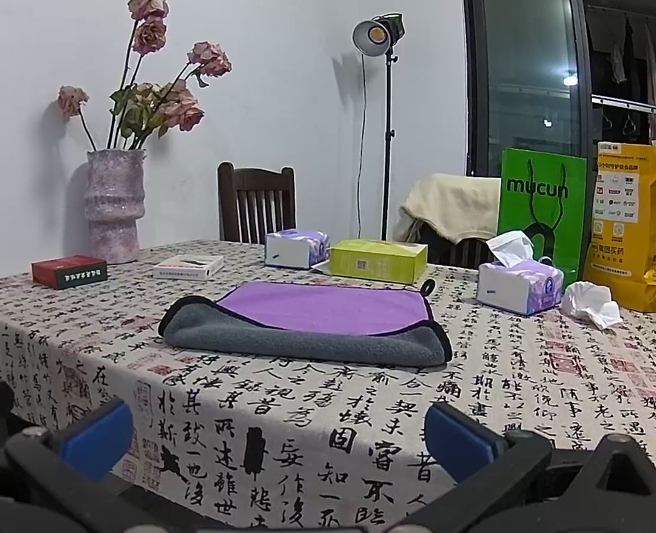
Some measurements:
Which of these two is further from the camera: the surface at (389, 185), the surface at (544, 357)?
the surface at (389, 185)
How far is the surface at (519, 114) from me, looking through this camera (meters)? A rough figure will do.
about 2.2 m
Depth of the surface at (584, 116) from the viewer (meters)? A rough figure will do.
about 2.0 m
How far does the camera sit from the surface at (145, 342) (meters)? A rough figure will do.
about 0.5 m
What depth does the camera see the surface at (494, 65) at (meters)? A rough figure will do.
about 2.2 m
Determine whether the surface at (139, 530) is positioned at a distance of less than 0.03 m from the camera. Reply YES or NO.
NO
